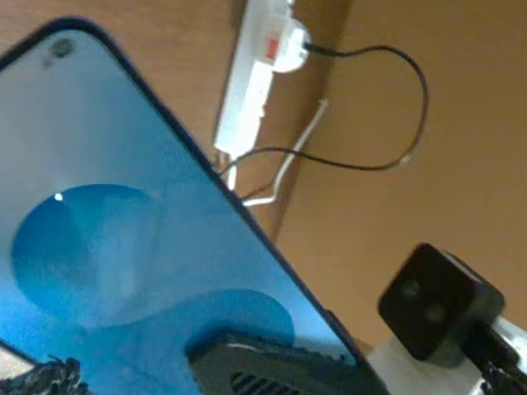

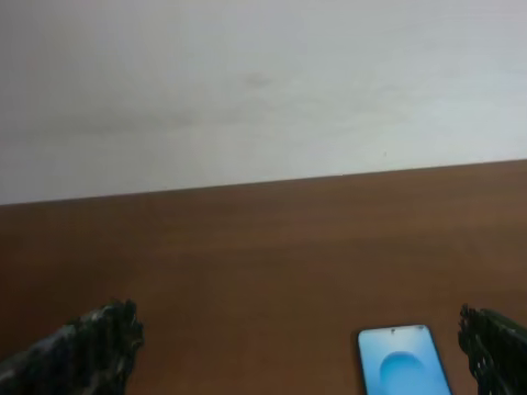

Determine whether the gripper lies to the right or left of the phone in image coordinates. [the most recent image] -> Left.
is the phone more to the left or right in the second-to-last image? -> Left.
